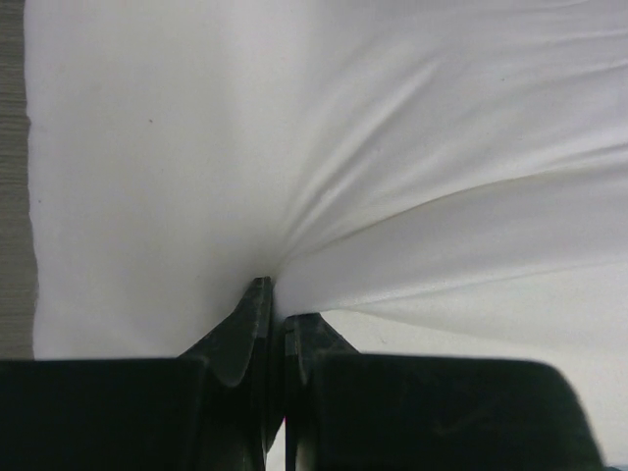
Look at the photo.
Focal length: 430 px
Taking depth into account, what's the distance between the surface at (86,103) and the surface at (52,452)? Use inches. Roughly 8.8 inches
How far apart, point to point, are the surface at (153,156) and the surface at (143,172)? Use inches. Roughly 0.4 inches
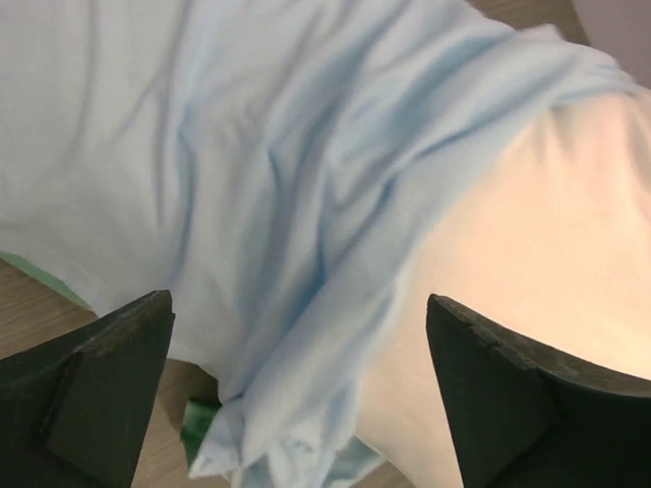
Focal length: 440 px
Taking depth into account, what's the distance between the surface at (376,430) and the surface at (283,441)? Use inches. Roughly 2.2 inches
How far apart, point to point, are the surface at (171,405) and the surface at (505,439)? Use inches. Roughly 13.9 inches
